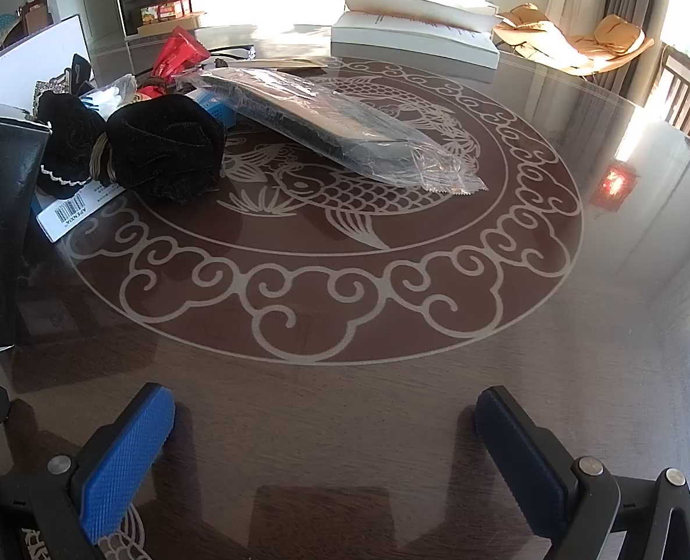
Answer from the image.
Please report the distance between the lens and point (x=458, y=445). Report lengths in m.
~0.10 m
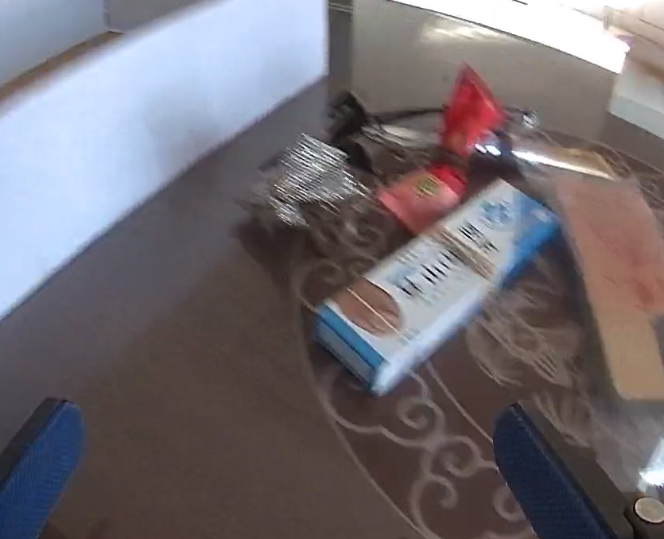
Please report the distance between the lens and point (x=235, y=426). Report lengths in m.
~0.19 m
